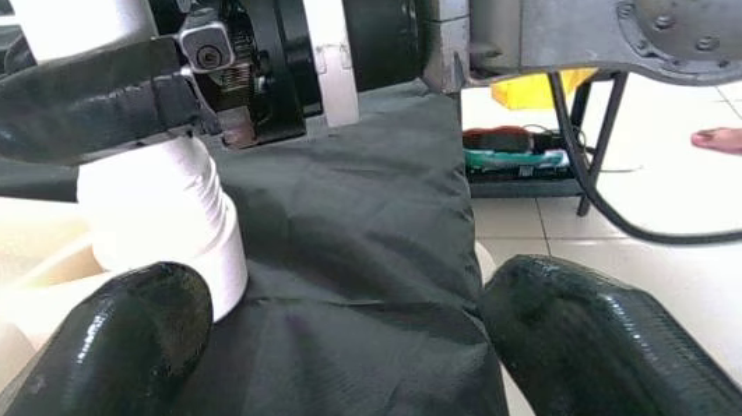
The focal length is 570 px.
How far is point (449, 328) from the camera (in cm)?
20.3
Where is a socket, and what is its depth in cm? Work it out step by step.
Location: (162, 218)
Edges: (97, 258), (236, 214)
Size in the image = √((236 − 97)² + (258 − 214)²) = 146 px
Real size ≈ 5.2 cm
Depth = focal length × real size / size in the image = 570 × 5.2 / 146 = 20.3 cm
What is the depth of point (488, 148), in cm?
95.0
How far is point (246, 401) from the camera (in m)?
0.187
